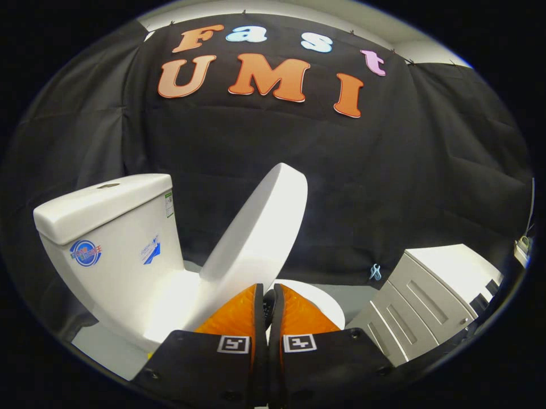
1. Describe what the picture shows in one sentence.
A gripper with orange fingers is in front of a white toilet with its lid raised, with a white drawer unit to the right and colorful letters spelling "Fast UMI" on a black cloth backdrop.
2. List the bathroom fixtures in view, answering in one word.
Toilet
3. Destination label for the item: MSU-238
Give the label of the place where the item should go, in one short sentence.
The item should go to MSU-238.
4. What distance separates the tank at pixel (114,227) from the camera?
roughly 21.8 centimeters
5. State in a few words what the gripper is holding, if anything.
Nothing that can be seen
